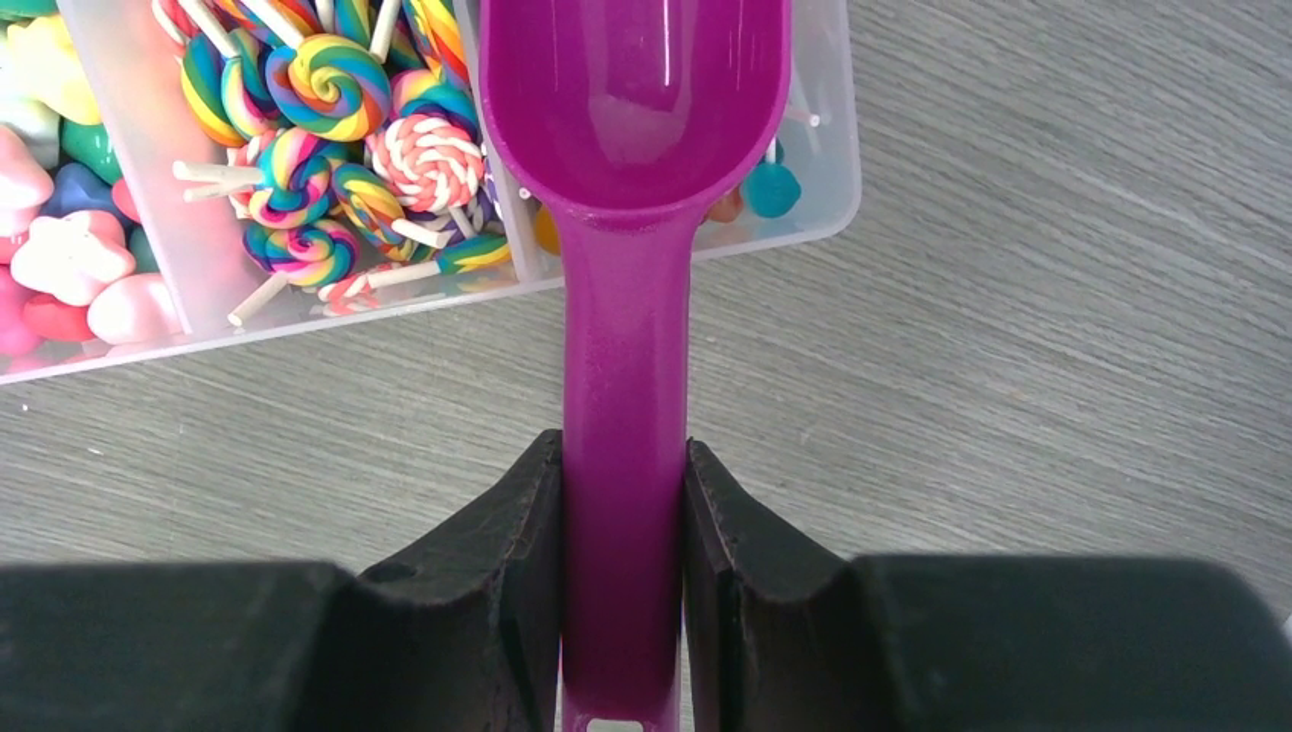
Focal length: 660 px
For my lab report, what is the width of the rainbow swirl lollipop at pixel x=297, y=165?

1.5 cm.

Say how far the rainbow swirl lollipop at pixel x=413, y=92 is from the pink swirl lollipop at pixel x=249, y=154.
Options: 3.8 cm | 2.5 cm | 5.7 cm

3.8 cm

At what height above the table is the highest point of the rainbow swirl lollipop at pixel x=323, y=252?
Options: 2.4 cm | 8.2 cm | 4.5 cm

4.5 cm

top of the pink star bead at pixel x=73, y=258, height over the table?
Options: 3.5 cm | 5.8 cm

3.5 cm

